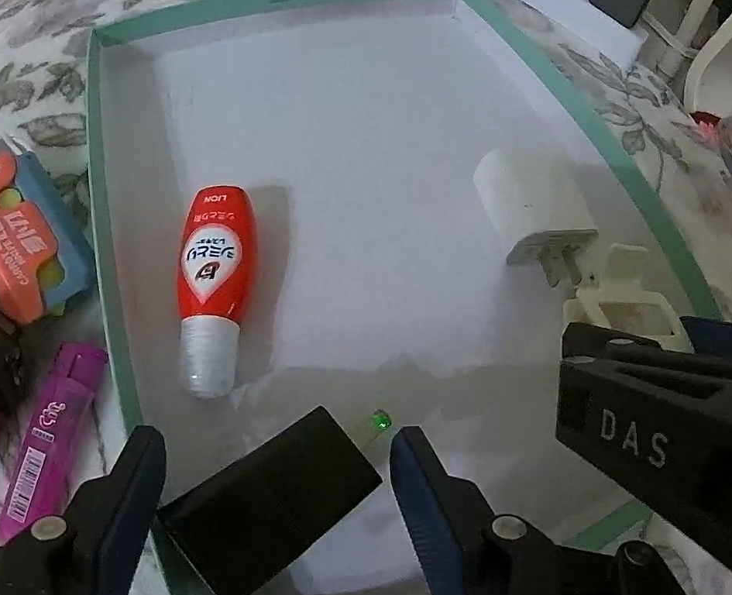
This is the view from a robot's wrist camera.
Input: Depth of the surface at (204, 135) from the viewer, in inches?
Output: Approx. 8.0 inches
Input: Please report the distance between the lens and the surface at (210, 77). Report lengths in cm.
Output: Approx. 22.3 centimeters
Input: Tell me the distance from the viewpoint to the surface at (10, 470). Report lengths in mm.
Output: Approx. 128 millimeters
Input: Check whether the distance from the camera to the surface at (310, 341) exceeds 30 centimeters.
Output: No
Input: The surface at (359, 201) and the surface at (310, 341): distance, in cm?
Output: Approx. 6.6 centimeters
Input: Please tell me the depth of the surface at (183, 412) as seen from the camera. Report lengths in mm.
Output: Approx. 148 millimeters
